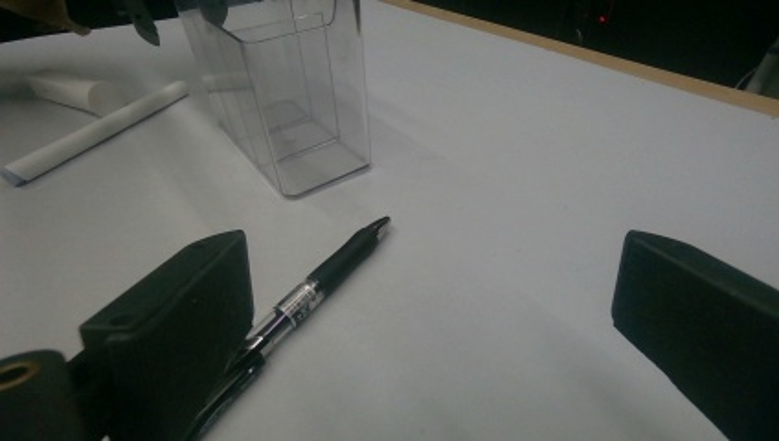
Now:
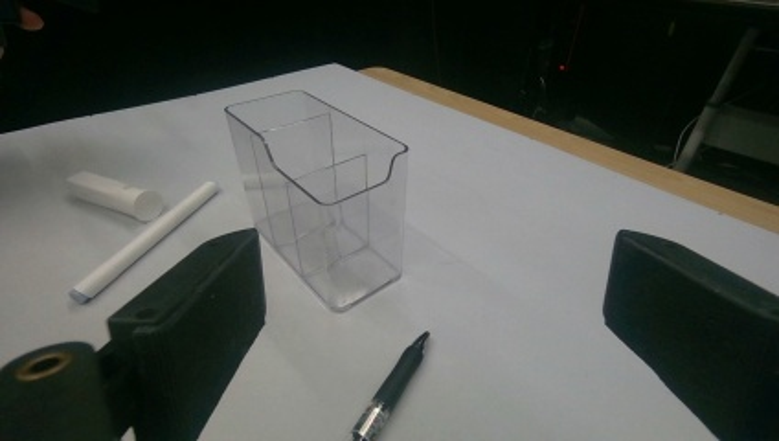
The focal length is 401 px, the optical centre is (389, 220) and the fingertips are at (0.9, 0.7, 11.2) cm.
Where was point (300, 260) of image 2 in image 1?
[258, 150]
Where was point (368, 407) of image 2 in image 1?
[299, 284]
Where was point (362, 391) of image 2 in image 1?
[298, 275]
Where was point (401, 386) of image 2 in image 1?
[345, 269]
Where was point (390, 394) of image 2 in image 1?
[329, 274]
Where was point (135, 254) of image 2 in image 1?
[82, 145]
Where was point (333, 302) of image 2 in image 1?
[287, 190]
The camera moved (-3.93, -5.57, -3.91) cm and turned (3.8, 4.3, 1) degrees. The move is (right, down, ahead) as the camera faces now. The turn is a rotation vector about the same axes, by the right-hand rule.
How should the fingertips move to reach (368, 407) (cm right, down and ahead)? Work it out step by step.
Same point in image 1: (299, 284)
Lens distortion: small
Corrected for the turn = (299, 284) rotated by (-3.8, -4.3, -1) degrees = (267, 315)
Disparity in x = 267 - 368 = -101 px
Pixels from centre = 267 - 389 = -122 px
Depth = (focal length * move right - pixels from centre * move ahead) / disparity = (401 * (-3.93) - (-122) * (-3.91)) / (-101) = (-1575.93 - 477.02) / (-101) = -2052.95 / (-101) = 20.3 cm
Right of the camera = (x - centre x) * depth / focal length = (368 - 389) * 20.3 / 401 = -1.1 cm
Down from the camera = (y - centre y) * depth / focal length = (407 - 220) * 20.3 / 401 = 9.5 cm
From the fingertips = (right, down, depth) - fingertips = (-1.1, 9.5, 20.3) - (0.9, 0.7, 11.2) = (-2.0, 8.8, 9.1) cm
Is that point where the fingertips would close? no
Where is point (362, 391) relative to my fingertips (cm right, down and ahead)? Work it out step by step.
Same point in image 1: (298, 275)
Lens distortion: small
Corrected for the turn = (298, 275) rotated by (-3.8, -4.3, -1) degrees = (266, 306)
Disparity in x = 266 - 362 = -96 px
Pixels from centre = 266 - 389 = -123 px
Depth = (focal length * move right - pixels from centre * move ahead) / disparity = (401 * (-3.93) - (-123) * (-3.91)) / (-96) = (-1575.93 - 480.93) / (-96) = -2056.86 / (-96) = 21.4 cm
Right of the camera = (x - centre x) * depth / focal length = (362 - 389) * 21.4 / 401 = -1.4 cm
Down from the camera = (y - centre y) * depth / focal length = (391 - 220) * 21.4 / 401 = 9.1 cm
From the fingertips = (right, down, depth) - fingertips = (-1.4, 9.1, 21.4) - (0.9, 0.7, 11.2) = (-2.3, 8.4, 10.2) cm
Is that point where the fingertips would close? no
